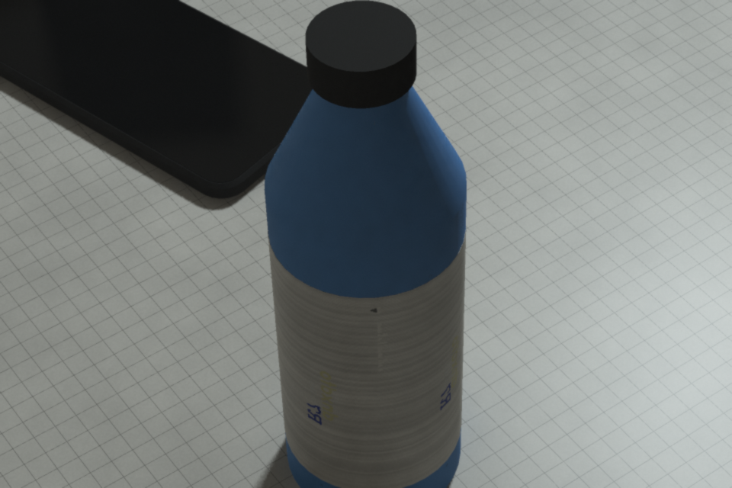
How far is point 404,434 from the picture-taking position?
1.904 ft

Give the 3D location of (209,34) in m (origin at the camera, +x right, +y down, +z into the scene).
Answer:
(-0.065, -0.087, 0.771)

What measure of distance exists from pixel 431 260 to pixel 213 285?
0.170 metres

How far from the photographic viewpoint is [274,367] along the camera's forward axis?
2.151 feet

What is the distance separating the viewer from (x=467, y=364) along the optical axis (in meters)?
0.655

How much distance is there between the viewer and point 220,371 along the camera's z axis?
655mm

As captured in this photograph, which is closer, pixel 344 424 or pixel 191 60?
pixel 344 424

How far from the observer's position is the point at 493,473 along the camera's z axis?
622 mm

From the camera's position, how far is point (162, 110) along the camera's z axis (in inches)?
29.09

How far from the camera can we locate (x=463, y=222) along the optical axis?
1.773 ft

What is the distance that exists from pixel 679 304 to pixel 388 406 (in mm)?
151

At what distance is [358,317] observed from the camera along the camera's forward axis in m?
0.538

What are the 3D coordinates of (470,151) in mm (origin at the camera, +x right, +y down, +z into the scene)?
(41, -36, 731)

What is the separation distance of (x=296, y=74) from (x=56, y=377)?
0.563ft

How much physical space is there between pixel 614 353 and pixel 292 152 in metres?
0.184

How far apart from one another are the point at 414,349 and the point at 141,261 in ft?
0.565

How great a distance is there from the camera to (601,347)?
659 mm

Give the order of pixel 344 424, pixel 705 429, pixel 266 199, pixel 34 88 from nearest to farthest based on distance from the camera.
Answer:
1. pixel 266 199
2. pixel 344 424
3. pixel 705 429
4. pixel 34 88

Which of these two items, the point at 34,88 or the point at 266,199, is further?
the point at 34,88

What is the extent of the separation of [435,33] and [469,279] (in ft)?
0.463

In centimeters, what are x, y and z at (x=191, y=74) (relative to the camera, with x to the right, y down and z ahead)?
(-7.1, -6.9, 75.4)

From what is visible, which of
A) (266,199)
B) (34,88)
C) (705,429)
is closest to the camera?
(266,199)

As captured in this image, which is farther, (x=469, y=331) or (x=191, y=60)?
(x=191, y=60)
